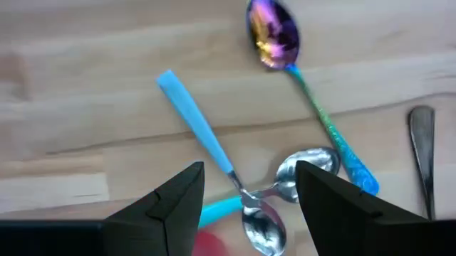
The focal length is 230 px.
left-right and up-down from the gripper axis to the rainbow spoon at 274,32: Right 2.0 cm, up 6.5 cm
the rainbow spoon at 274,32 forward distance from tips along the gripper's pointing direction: 7.6 cm
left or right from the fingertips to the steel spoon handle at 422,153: Right
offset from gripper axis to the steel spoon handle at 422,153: Right 14.3 cm, down 2.5 cm
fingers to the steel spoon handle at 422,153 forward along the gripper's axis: 6.9 cm
